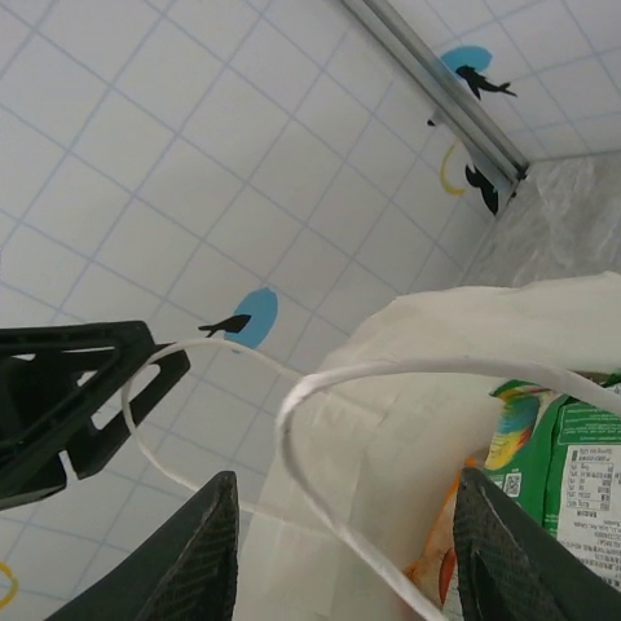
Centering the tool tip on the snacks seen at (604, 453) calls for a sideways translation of 10.7 centimetres to the right.
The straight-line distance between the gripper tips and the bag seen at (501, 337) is 18.8 centimetres.
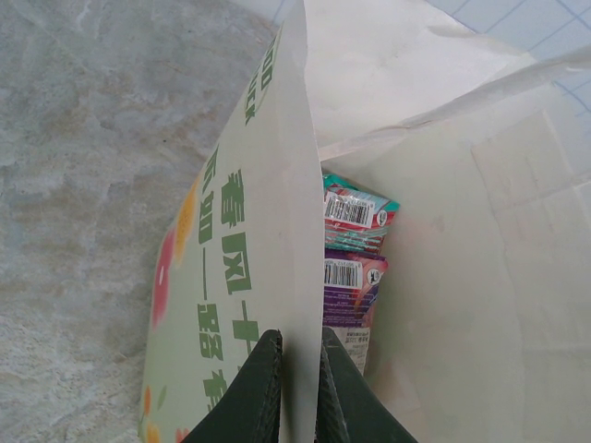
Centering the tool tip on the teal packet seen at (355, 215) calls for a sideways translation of 4.0 centimetres to the right.
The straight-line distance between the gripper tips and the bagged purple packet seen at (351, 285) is 13.9 centimetres.
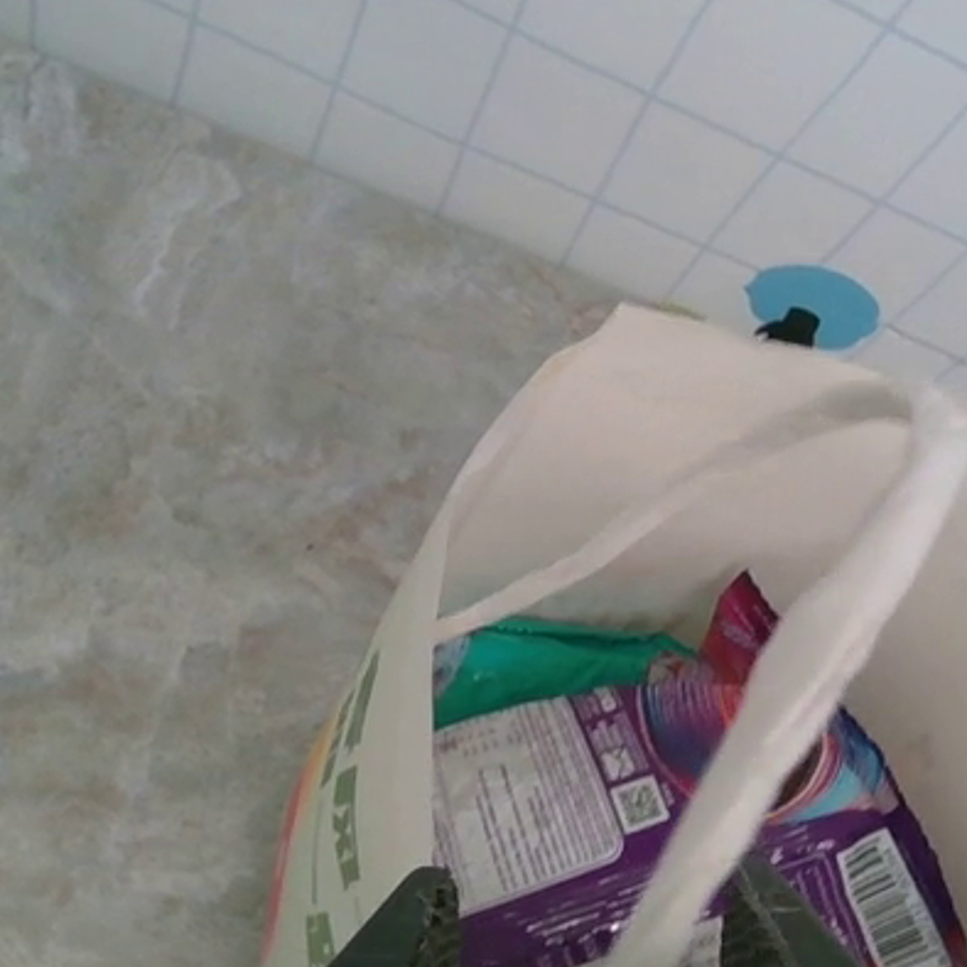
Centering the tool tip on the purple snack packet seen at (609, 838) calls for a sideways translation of 0.6 centimetres to the right.
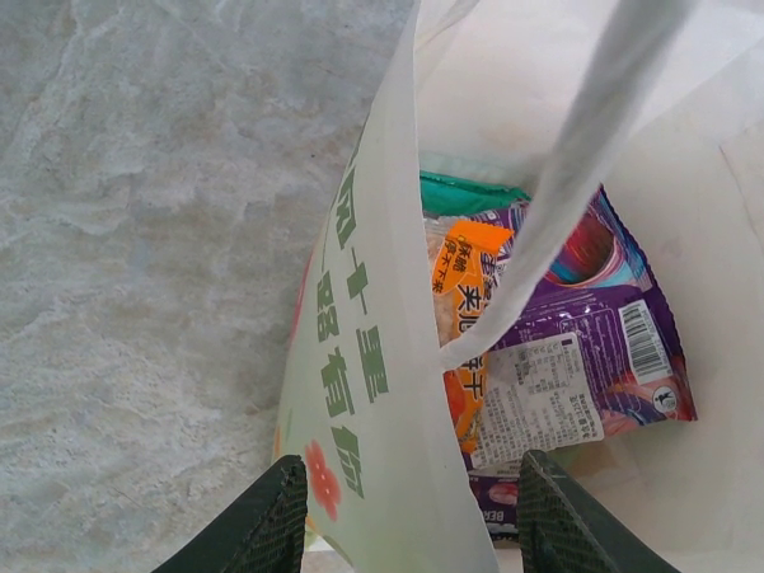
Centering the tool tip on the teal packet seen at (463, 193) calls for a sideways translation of 2.9 centimetres to the right.
